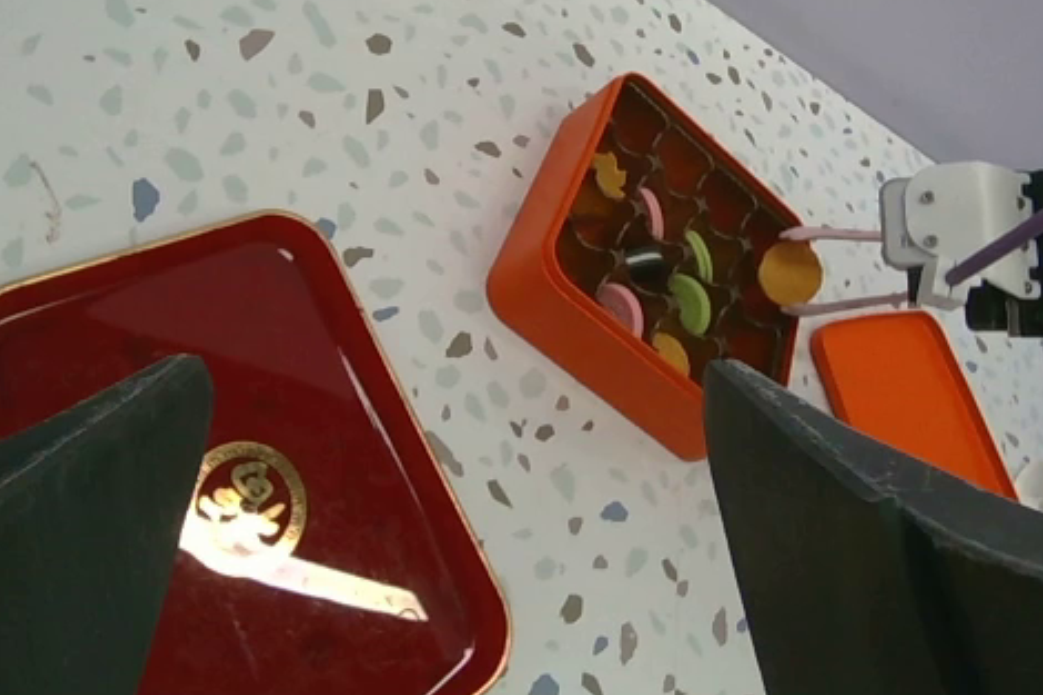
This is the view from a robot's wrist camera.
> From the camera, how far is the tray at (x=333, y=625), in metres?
approximately 0.369 m
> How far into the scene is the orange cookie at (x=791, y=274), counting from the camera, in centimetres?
approximately 54.8 cm
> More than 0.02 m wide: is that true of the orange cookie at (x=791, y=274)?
yes
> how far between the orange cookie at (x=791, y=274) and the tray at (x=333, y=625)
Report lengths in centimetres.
approximately 34.3 cm
